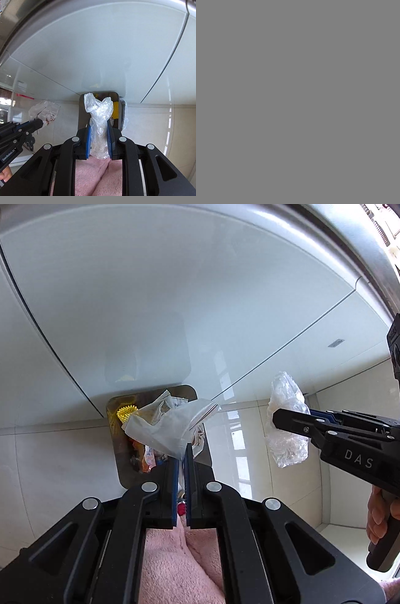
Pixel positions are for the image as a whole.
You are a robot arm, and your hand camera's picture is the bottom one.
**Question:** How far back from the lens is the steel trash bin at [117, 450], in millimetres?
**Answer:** I'd estimate 346 mm.

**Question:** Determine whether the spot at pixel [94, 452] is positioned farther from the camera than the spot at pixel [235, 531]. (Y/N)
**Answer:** Y

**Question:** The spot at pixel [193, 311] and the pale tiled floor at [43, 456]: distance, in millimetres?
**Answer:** ~765 mm

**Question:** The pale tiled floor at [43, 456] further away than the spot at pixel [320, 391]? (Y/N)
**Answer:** N

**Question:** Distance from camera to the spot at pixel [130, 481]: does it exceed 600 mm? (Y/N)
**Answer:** N

